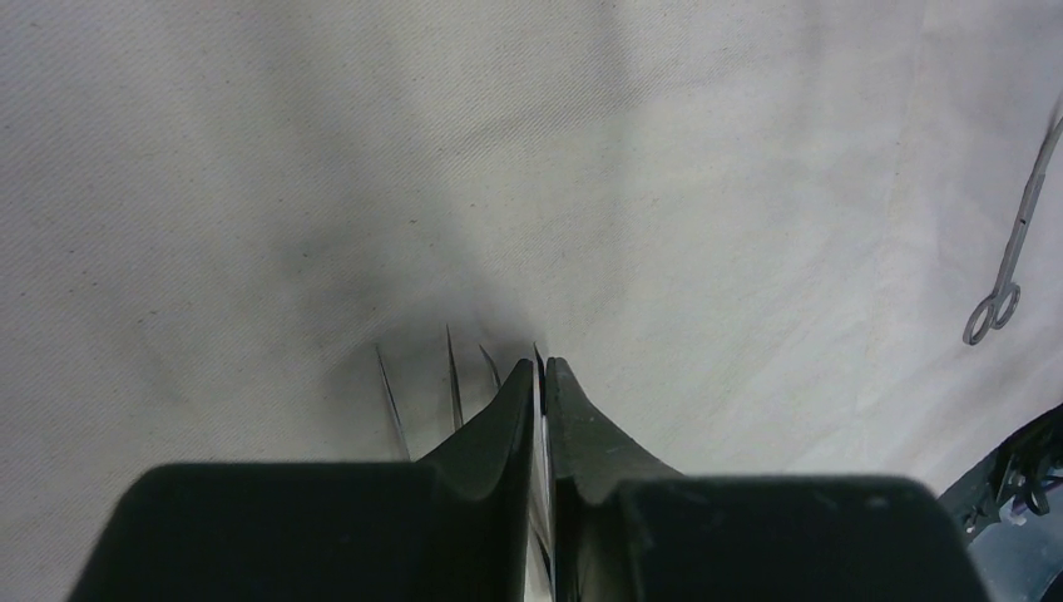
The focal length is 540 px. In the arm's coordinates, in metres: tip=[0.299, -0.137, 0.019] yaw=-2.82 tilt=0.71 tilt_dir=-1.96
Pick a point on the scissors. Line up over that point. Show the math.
Scissors: at (987, 319)
Going straight down, the gripper lands at: (534, 366)
Gap right in the picture ≈ 0.299 m
Gap up in the picture ≈ -0.046 m, after correcting for the viewing angle (in raw pixels, the point is above the landing spot)
Picture right, in the arm's axes = (cos(yaw), sin(yaw)) = (cos(-2.82), sin(-2.82)) = (-0.949, -0.316)
Picture up, in the arm's axes = (-sin(yaw), cos(yaw)) = (0.316, -0.949)
Move = gap right × picture right + gap up × picture up = 0.299 × (-0.949, -0.316) + (-0.046) × (0.316, -0.949) = (-0.298, -0.051) m
Goal = tip + move = (0.299, -0.137) + (-0.298, -0.051) = (0.001, -0.188) m
Length of the move = √((-0.298)² + (-0.051)²) = 0.302 m
Lined up already (within 0.02 m)? 0.302 ≥ 0.02, so no
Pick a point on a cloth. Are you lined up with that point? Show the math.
Cloth: at (685, 188)
Going straight down, the gripper lands at: (534, 366)
Gap right in the picture ≈ 0.049 m
Gap up in the picture ≈ 0.046 m
Picture right, in the arm's axes = (cos(yaw), sin(yaw)) = (cos(-2.82), sin(-2.82)) = (-0.949, -0.316)
Picture up, in the arm's axes = (-sin(yaw), cos(yaw)) = (0.316, -0.949)
Move = gap right × picture right + gap up × picture up = 0.049 × (-0.949, -0.316) + 0.046 × (0.316, -0.949) = (-0.032, -0.059) m
Goal = tip + move = (0.299, -0.137) + (-0.032, -0.059) = (0.267, -0.196) m
Length of the move = √((-0.032)² + (-0.059)²) = 0.067 m
Lined up (within 0.02 m)? 0.067 ≥ 0.02, so no
